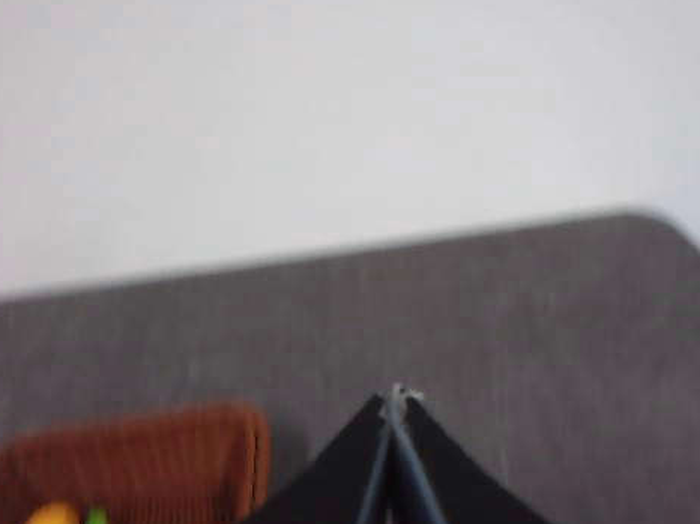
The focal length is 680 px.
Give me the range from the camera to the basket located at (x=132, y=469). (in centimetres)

50cm

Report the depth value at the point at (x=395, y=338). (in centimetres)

66cm

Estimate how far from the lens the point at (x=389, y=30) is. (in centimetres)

69cm

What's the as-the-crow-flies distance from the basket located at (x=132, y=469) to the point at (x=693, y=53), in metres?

0.69m

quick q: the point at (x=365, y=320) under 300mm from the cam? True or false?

false

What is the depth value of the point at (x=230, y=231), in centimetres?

79cm

